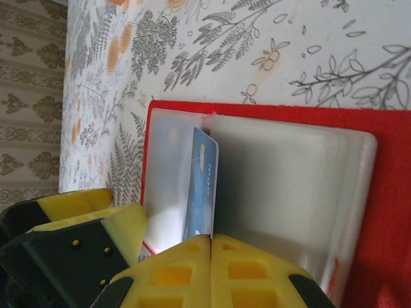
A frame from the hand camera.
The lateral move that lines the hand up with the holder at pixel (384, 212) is 0.046 m right.
